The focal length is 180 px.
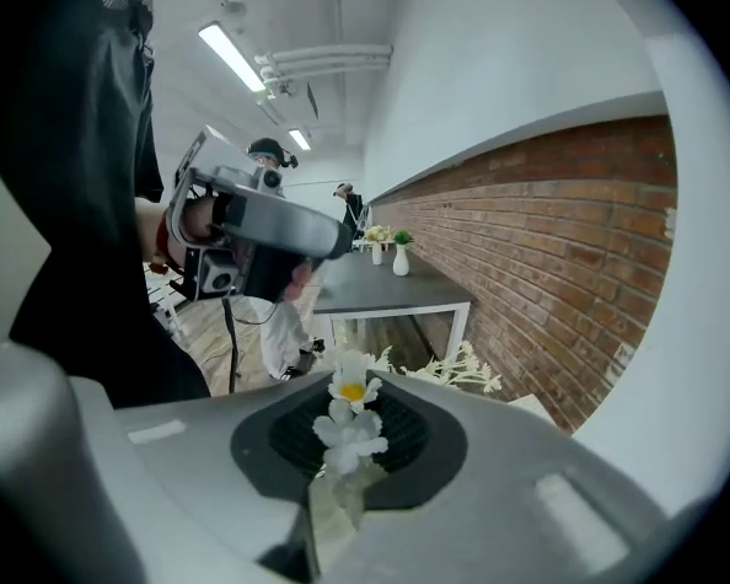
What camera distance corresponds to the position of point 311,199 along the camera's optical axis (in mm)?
4743

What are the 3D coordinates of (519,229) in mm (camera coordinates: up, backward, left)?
(224, -566, -583)

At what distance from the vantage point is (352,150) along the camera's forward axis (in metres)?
4.074

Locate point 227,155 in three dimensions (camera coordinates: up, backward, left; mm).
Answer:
(113, -109, 115)

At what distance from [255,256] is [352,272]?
121.0 cm

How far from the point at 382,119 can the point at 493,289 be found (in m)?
2.293

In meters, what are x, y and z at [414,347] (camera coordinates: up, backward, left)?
(-0.525, -1.710, -0.470)

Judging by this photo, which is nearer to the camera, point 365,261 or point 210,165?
point 210,165

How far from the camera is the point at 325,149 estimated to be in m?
3.985

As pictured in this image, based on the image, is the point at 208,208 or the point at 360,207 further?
the point at 360,207

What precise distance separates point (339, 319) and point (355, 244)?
195.2 cm

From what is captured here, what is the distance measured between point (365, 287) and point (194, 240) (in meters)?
0.980

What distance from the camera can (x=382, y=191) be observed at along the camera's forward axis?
2.377m

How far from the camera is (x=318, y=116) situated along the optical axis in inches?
96.08

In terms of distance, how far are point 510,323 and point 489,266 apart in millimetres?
274

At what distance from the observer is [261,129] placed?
2771mm

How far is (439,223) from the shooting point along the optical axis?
1230 mm

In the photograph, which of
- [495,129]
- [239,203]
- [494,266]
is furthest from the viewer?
[494,266]

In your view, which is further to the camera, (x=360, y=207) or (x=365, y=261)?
(x=360, y=207)

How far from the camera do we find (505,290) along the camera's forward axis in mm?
682

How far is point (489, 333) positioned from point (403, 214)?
5.554ft

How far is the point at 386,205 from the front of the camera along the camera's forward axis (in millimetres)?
2940

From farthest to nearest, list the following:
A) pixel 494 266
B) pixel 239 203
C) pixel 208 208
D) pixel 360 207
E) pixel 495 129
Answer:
pixel 360 207 > pixel 494 266 > pixel 495 129 > pixel 208 208 > pixel 239 203
